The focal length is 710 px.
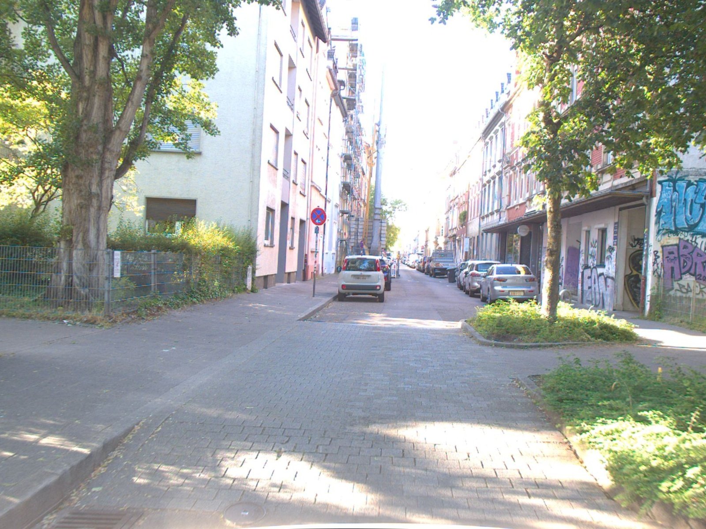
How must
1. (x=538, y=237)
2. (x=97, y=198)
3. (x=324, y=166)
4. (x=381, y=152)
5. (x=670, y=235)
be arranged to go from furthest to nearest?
(x=381, y=152) > (x=324, y=166) > (x=538, y=237) > (x=670, y=235) > (x=97, y=198)

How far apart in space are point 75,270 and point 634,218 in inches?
716

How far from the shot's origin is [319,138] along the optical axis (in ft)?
127

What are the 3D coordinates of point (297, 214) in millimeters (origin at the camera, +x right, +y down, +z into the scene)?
(-2556, -2192, 32742)

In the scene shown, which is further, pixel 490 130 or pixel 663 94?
pixel 490 130

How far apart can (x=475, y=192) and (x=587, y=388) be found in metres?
62.9

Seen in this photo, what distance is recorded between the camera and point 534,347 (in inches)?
467

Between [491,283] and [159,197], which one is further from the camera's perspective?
[491,283]

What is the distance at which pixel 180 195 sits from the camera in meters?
23.5

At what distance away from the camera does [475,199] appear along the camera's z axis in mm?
68119

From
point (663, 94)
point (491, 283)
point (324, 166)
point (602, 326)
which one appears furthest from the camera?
point (324, 166)

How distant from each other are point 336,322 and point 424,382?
8259mm

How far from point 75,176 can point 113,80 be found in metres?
1.84

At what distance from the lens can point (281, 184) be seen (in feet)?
90.3

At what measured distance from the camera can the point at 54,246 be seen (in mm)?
15763

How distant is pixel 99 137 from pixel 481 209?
52.3 m

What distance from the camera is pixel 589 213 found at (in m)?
27.7

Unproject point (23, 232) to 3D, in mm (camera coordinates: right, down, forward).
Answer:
(-7472, -695, 16083)

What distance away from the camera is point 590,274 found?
89.4ft

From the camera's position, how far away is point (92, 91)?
42.5 feet

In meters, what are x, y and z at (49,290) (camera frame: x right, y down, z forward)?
(-6.73, 0.55, 15.70)

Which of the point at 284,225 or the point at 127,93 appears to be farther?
the point at 284,225

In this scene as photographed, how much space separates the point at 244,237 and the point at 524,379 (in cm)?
1444
